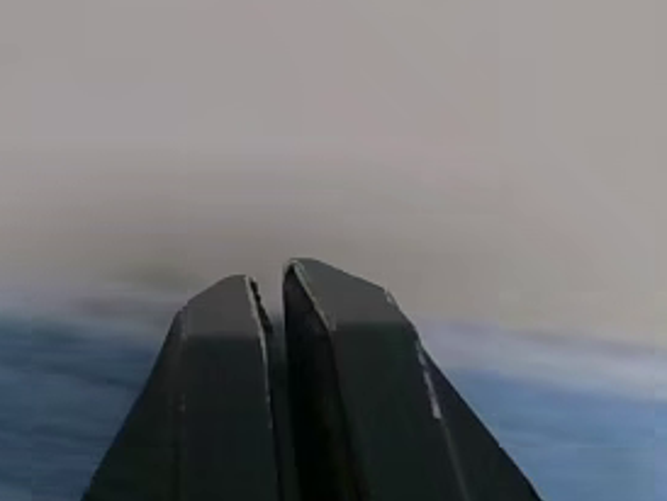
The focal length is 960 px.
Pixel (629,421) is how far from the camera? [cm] 10.1 cm
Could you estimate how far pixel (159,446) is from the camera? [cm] 6.7 cm
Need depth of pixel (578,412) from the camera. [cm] 10.1 cm
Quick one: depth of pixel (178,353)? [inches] 2.9 in
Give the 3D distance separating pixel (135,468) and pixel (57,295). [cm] 3.8 cm
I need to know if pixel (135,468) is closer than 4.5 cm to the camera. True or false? false
